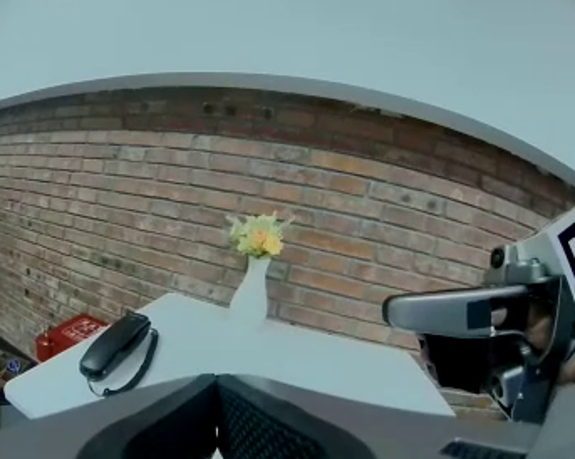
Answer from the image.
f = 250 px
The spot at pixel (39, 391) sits 20.2 centimetres from the camera.
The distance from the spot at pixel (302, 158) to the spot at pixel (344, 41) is 34.1 centimetres.
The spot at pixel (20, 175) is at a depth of 76.0 centimetres.
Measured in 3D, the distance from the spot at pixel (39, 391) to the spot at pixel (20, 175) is 117.0 centimetres.
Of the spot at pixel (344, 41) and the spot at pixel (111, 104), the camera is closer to the spot at pixel (344, 41).
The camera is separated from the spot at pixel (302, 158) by 76.0 centimetres.
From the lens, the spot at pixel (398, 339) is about 76.3 centimetres away.
